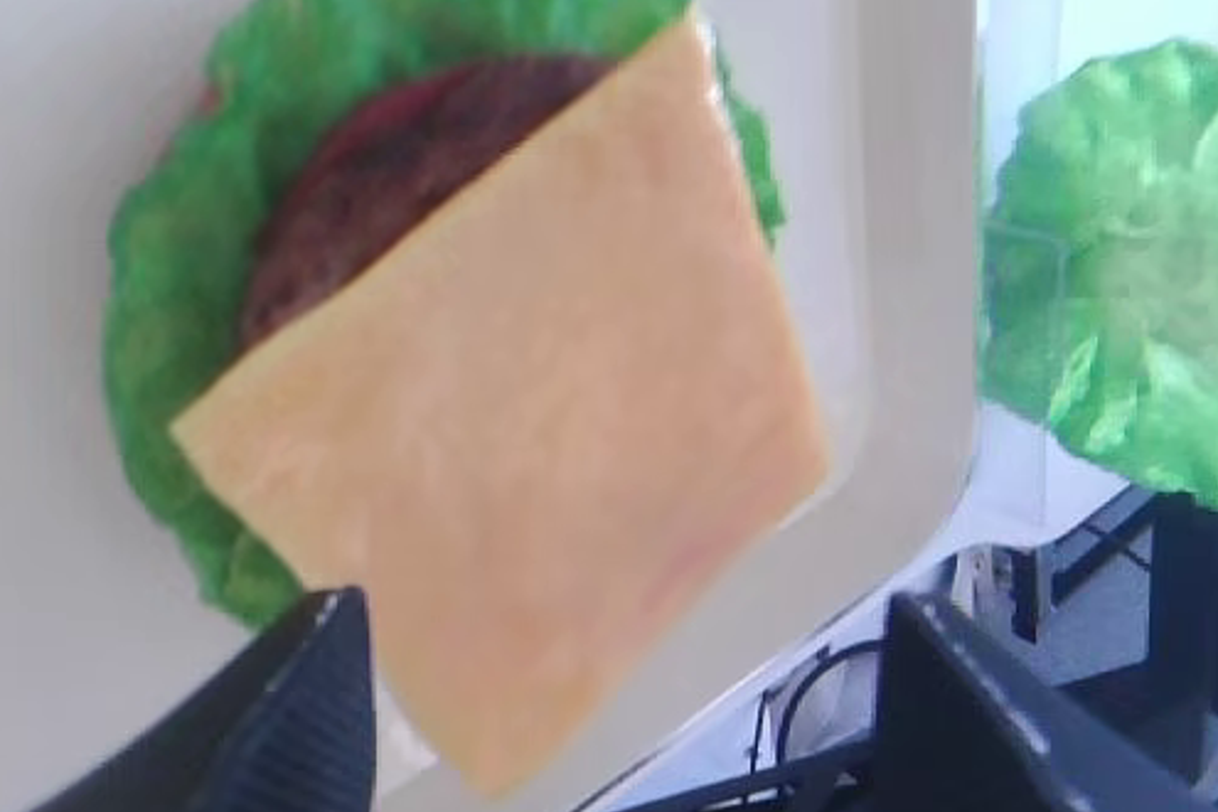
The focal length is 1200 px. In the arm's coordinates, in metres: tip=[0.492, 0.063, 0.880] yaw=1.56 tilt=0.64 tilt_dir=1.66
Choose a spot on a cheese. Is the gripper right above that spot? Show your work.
Cheese: at (532, 404)
Where the gripper would land: (407, 488)
Offset right in the picture ≈ 0.019 m
Offset up in the picture ≈ 0.008 m
Picture right, in the arm's axes = (cos(yaw), sin(yaw)) = (cos(1.56), sin(1.56)) = (0.011, 1.000)
Picture up, in the arm's axes = (-sin(yaw), cos(yaw)) = (-1.000, 0.011)
Move = offset right × picture right + offset up × picture up = 0.019 × (0.011, 1.000) + 0.008 × (-1.000, 0.011) = (-0.008, 0.019) m
New position = tip + move = (0.492, 0.063) + (-0.008, 0.019) = (0.484, 0.082) m
Length of the move = √((-0.008)² + 0.019²) = 0.021 m
Lined up (within 0.02 m)? 0.021 ≥ 0.02, so no
